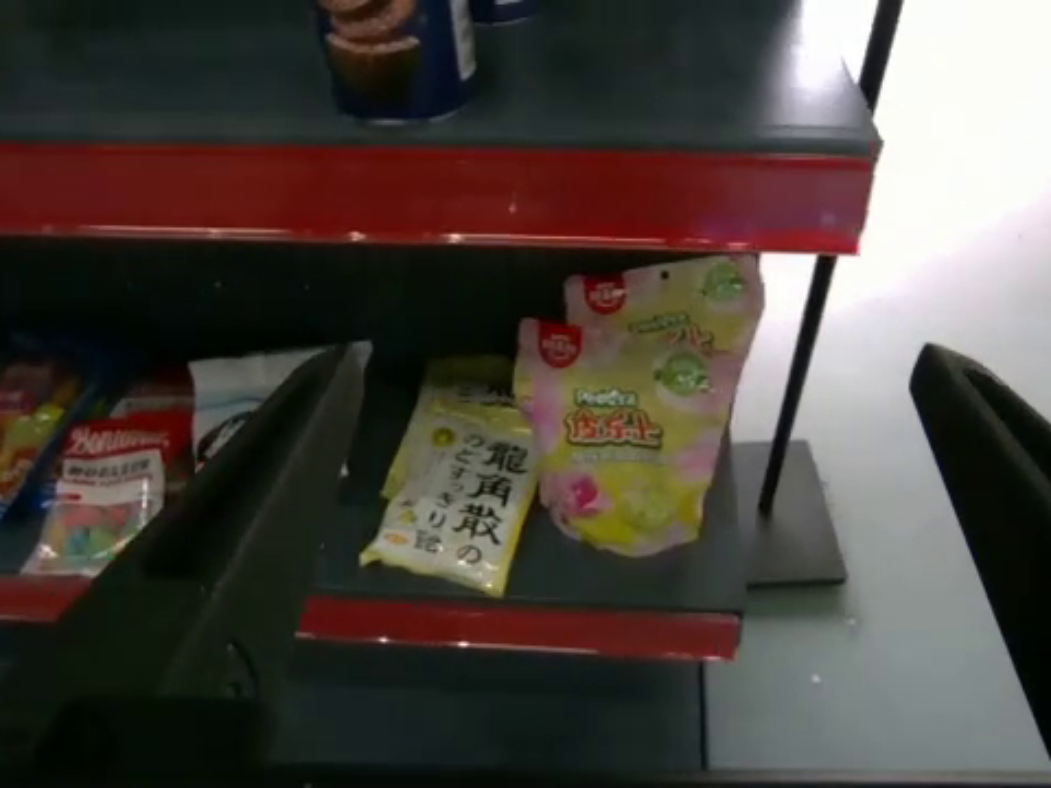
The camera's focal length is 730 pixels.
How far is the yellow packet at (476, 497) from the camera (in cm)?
68.8
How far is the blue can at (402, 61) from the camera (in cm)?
31.3
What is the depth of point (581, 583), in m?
0.630
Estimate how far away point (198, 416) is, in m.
0.711
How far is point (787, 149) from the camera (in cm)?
30.4
